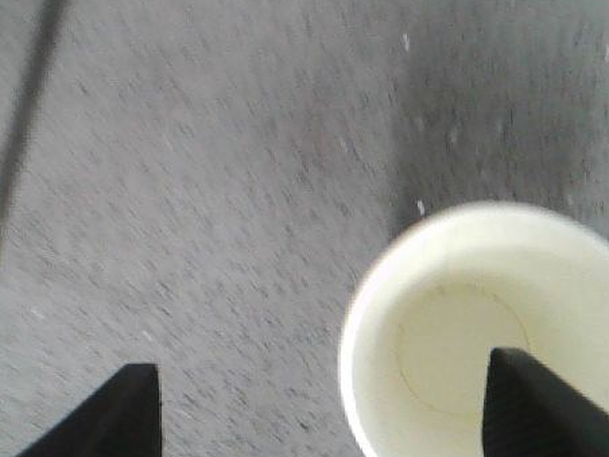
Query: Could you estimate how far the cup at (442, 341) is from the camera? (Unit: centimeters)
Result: roughly 27.0 centimeters
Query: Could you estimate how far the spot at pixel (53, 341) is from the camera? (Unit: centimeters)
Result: roughly 32.8 centimeters
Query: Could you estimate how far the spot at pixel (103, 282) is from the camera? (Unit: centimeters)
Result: roughly 33.0 centimeters
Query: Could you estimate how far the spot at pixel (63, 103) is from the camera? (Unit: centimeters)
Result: roughly 35.1 centimeters
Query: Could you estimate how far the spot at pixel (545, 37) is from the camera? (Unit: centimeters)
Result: roughly 32.6 centimeters
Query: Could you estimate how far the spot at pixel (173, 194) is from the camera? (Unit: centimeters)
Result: roughly 33.5 centimeters
